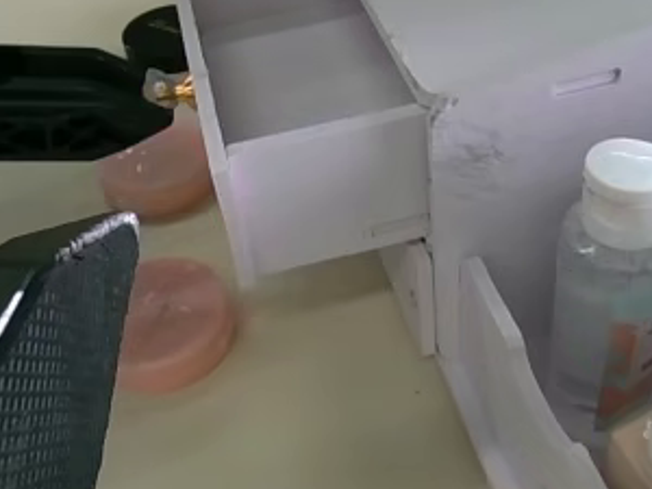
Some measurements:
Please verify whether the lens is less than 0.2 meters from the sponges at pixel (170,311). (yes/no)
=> no
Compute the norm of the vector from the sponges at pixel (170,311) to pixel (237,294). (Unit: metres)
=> 0.03
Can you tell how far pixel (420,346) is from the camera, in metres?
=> 0.29
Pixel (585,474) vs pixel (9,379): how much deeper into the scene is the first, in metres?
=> 0.13
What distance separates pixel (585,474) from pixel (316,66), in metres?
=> 0.17
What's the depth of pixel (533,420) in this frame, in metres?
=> 0.22
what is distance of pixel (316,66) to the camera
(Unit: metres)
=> 0.31
